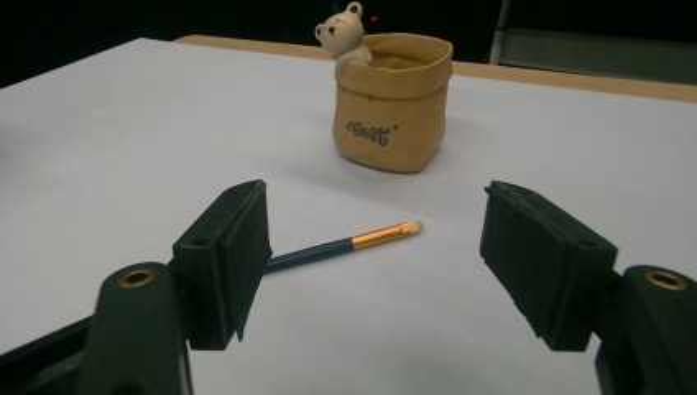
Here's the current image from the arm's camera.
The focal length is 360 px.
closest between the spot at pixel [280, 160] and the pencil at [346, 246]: pencil at [346, 246]
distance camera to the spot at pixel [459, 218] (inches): 8.8
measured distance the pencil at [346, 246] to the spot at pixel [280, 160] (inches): 4.5
